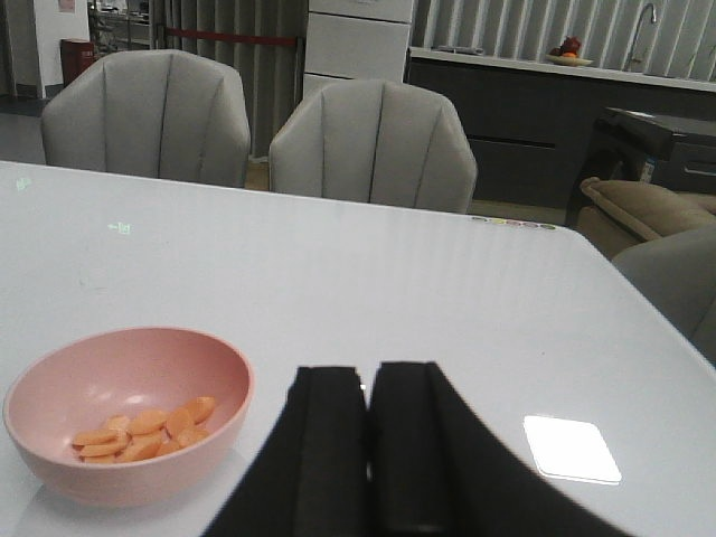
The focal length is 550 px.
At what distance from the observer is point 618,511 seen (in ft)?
1.176

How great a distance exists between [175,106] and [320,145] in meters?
0.382

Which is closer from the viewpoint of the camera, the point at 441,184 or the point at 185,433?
the point at 185,433

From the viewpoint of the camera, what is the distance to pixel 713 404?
19.20 inches

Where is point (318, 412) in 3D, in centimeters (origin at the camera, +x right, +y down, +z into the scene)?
(-0.7, 2.9, 10.1)

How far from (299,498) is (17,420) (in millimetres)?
307

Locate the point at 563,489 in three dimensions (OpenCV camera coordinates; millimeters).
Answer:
(139, 155, 369)

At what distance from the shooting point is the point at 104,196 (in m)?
0.808

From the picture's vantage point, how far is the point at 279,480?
7.9cm

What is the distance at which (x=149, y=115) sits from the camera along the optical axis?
137.4 cm

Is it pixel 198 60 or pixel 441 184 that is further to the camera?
pixel 198 60

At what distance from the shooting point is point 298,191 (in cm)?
128.8

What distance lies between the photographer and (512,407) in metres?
0.448

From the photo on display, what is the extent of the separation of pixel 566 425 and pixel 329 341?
0.689ft

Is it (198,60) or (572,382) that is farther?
(198,60)

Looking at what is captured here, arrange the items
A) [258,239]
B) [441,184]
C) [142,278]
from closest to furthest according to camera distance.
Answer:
[142,278], [258,239], [441,184]

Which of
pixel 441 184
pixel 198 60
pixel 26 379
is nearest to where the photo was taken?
pixel 26 379

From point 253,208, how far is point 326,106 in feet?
1.876

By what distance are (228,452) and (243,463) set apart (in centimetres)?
1.4

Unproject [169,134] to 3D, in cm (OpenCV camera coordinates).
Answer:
(-46.3, -30.2, 138.3)

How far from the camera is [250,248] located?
2.259 ft

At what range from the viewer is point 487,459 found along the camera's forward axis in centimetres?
8.2

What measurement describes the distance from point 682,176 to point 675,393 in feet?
4.564
